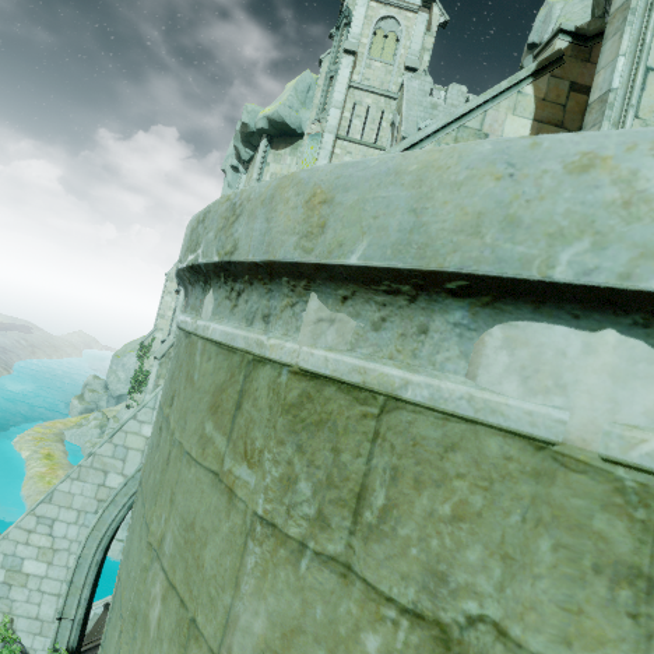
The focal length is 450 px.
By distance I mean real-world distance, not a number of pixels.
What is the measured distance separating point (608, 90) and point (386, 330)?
22.5 ft

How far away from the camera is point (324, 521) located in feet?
3.27

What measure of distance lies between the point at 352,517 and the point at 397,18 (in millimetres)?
36186

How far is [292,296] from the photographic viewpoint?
120 centimetres

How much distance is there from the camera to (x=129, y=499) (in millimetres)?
9051

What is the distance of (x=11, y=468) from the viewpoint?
2918 centimetres

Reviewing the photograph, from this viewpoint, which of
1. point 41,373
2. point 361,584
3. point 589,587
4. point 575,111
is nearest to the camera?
point 589,587

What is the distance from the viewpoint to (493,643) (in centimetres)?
76

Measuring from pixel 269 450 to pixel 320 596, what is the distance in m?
0.35

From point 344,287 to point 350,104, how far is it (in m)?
32.3

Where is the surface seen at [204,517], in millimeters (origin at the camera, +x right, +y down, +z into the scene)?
(-376, 584, 1333)

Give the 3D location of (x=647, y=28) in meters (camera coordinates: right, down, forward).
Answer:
(3.97, -3.71, 5.92)

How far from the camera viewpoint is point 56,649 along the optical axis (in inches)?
345

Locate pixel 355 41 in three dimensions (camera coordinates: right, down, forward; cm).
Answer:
(178, -1874, 2999)

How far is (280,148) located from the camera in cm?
3569

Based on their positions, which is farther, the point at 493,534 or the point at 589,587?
the point at 493,534

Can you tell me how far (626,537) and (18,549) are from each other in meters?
11.4

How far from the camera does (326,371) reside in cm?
107

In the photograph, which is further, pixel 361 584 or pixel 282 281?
pixel 282 281

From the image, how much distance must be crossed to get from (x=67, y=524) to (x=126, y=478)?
5.08 feet

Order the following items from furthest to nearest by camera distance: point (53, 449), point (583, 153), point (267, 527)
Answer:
point (53, 449), point (267, 527), point (583, 153)

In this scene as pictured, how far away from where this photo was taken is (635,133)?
740 mm

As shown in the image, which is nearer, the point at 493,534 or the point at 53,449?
the point at 493,534
